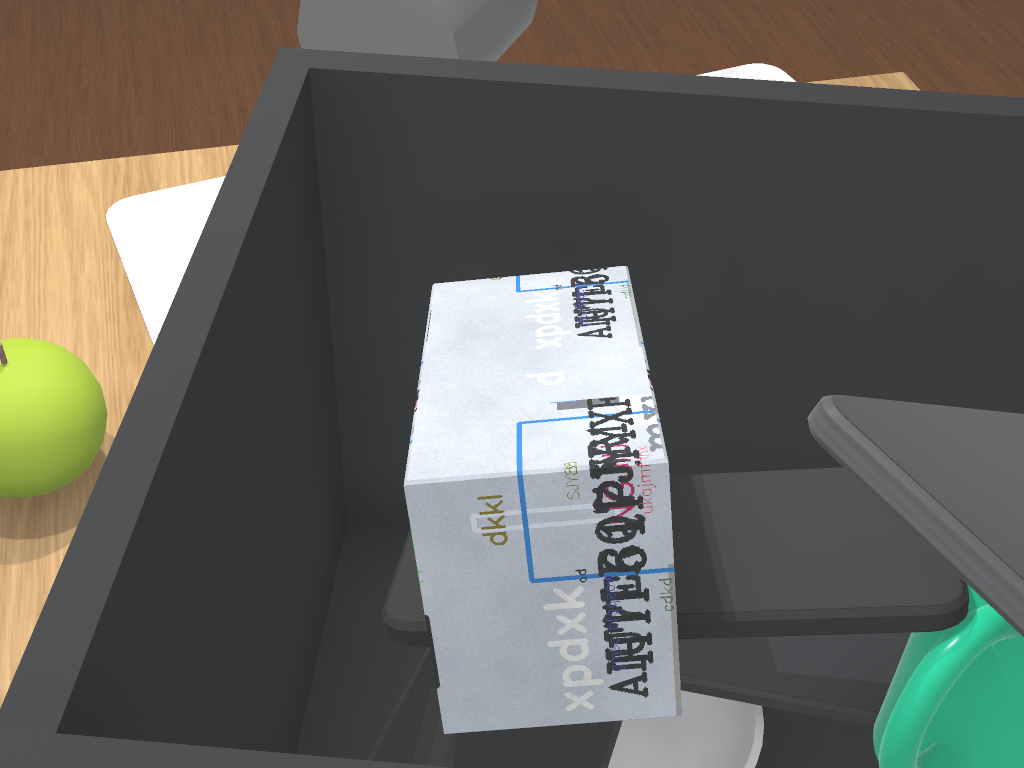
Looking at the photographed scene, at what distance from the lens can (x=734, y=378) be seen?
0.479 m

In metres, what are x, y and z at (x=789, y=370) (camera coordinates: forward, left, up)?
(0.474, -0.102, 0.005)

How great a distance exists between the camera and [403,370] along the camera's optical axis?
1.604ft

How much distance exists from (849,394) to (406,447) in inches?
6.81

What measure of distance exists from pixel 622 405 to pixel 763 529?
0.080 metres

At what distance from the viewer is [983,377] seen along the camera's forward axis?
1.539 feet

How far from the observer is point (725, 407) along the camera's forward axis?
489 mm

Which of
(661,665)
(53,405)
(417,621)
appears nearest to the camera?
(661,665)

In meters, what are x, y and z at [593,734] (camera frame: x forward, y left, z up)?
(0.429, -0.027, -0.116)

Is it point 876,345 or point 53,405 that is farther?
point 53,405

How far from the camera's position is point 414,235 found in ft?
1.460

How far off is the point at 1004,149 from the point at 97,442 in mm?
375

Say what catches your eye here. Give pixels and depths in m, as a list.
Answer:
- box (542, 505): 0.307 m

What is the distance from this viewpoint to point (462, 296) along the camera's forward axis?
399 millimetres

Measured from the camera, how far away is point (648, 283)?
452 millimetres

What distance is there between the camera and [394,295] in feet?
1.523

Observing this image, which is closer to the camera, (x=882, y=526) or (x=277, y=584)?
(x=882, y=526)

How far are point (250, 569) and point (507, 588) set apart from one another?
9.5 cm
